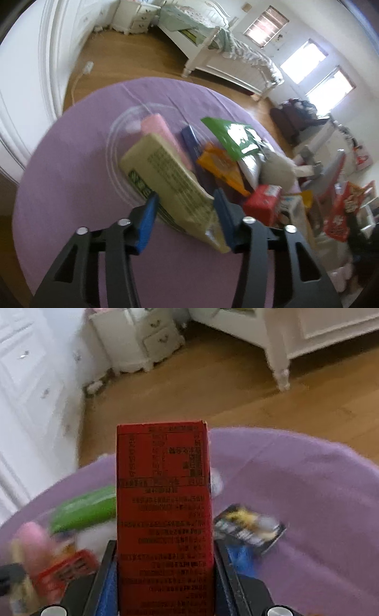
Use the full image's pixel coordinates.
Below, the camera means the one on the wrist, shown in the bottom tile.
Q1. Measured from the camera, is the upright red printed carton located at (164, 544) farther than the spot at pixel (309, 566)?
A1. no

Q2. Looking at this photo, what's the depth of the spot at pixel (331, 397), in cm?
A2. I'd say 153.6 cm.

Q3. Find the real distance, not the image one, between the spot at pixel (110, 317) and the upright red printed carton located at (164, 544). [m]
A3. Around 2.819 m.

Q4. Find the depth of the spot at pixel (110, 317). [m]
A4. Somewhere near 2.556 m.

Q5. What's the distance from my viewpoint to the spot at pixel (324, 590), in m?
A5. 0.232 m or so.

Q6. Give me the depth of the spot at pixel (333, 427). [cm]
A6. I'd say 135.3 cm.

